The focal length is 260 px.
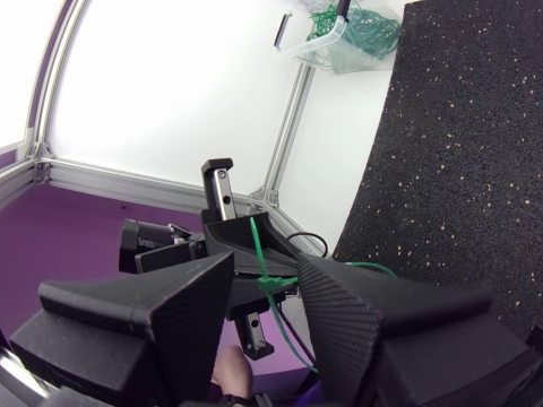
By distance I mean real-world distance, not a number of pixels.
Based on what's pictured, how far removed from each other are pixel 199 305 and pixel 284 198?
0.71 m

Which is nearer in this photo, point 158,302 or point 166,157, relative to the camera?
point 158,302

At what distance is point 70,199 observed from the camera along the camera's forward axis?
91.25 inches

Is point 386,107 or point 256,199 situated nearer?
point 386,107

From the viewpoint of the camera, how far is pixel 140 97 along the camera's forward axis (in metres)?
0.61

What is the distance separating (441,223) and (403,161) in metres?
0.13

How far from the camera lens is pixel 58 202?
2241mm

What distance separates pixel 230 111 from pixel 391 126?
47.5cm

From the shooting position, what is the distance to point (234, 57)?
0.67m

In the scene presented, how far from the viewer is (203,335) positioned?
67 mm

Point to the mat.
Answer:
(506, 170)

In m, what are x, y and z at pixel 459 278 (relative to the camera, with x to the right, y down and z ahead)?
(0.255, 0.106, 0.270)

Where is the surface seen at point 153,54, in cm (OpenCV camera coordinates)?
(-33.1, -41.1, 57.5)

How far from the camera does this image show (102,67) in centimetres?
52.7

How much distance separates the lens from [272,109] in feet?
2.51

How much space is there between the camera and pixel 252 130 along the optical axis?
0.77 metres

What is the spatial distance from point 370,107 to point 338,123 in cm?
10.5

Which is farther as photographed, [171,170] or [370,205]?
[171,170]

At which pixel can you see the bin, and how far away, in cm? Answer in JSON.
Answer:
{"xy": [345, 33], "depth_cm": 37.4}
